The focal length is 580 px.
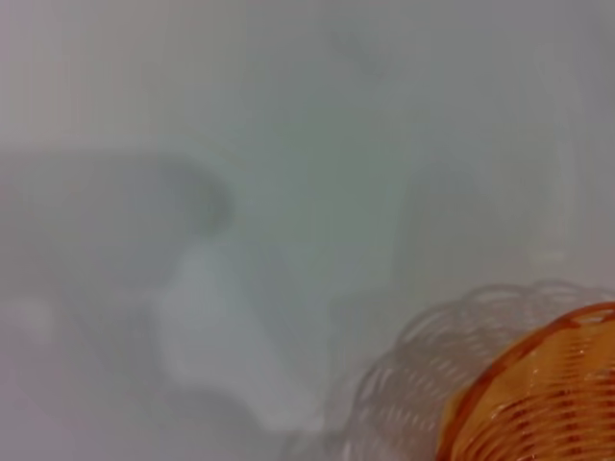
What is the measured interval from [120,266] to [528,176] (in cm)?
17.5

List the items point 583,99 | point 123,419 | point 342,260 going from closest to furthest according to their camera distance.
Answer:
point 123,419, point 342,260, point 583,99

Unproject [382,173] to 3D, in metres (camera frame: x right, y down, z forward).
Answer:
(0.034, -0.025, 0.240)

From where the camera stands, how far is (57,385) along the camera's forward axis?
194mm

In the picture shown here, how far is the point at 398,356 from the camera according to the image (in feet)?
0.746

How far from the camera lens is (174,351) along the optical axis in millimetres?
206

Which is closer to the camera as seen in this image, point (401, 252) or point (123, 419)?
point (123, 419)

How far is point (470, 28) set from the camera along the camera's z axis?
0.872 feet

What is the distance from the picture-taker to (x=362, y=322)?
22.6 cm

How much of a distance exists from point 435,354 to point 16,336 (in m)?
0.152

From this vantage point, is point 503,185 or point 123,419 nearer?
point 123,419

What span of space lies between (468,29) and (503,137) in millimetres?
52

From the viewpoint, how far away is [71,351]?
0.197 metres

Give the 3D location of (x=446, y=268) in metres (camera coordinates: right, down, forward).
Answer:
(0.059, 0.015, 0.240)

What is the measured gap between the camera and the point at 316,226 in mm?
229

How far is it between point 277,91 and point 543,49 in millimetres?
132

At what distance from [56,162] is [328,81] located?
4.32 inches

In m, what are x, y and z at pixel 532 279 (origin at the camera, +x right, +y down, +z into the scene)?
(0.098, 0.020, 0.250)

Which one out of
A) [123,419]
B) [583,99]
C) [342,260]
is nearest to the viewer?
[123,419]

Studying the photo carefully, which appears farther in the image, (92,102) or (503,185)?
(503,185)

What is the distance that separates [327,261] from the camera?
0.227 metres

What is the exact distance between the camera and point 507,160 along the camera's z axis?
258mm

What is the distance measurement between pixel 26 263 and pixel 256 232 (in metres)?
0.079
